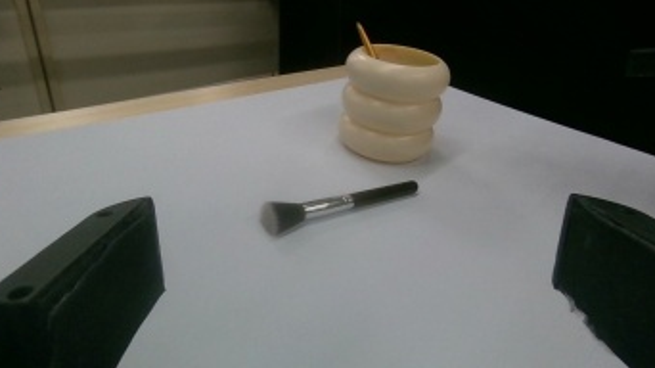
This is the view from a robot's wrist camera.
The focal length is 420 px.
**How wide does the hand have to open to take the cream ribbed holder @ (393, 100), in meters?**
Close to 0.093 meters.

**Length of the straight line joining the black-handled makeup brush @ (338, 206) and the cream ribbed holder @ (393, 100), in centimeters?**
roughly 12.2 centimeters

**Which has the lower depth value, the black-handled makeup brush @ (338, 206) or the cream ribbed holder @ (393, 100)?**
That would be the black-handled makeup brush.

